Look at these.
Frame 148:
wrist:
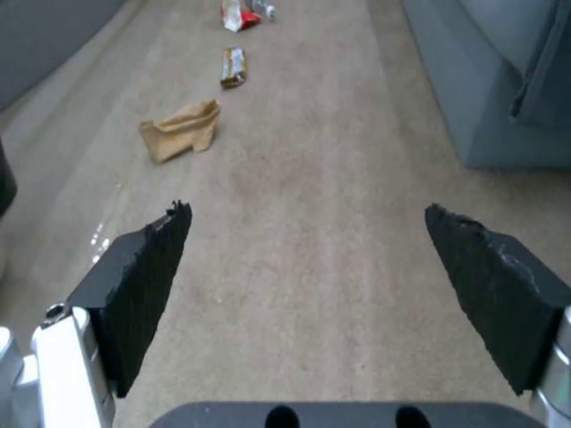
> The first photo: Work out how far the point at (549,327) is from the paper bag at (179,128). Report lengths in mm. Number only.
706
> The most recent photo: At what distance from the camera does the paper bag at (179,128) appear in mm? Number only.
679
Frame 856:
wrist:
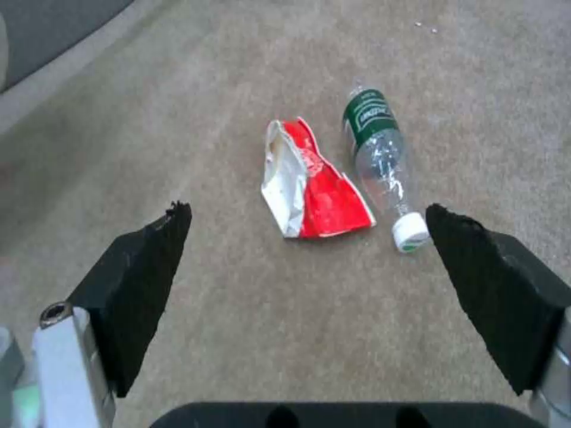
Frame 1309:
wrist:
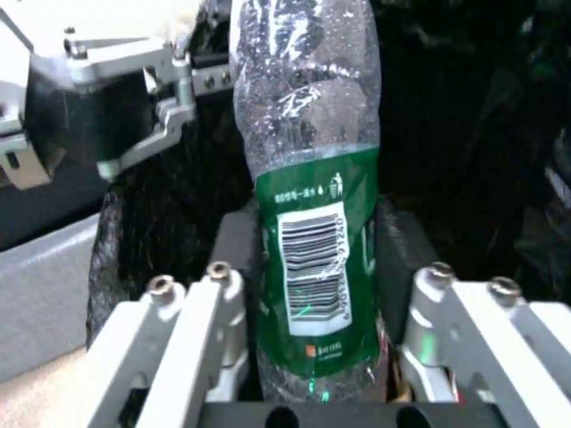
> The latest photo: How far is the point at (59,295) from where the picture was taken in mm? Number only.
511
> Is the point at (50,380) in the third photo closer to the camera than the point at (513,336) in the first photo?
no
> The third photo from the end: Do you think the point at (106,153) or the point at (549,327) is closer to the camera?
point at (549,327)
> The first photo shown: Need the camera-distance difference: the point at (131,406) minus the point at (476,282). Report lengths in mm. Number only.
305
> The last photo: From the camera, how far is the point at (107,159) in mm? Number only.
145
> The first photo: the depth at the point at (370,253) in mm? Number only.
493
